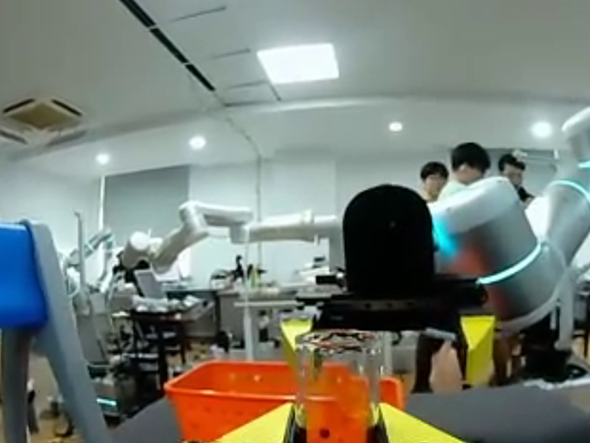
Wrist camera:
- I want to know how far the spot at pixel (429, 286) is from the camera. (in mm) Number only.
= 288
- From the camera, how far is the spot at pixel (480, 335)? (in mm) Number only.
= 193
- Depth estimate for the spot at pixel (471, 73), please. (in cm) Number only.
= 324.3
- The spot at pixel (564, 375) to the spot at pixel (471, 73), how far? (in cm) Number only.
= 267.6
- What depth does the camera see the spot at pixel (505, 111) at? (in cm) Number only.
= 376.3
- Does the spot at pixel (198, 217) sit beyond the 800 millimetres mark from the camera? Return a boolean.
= true
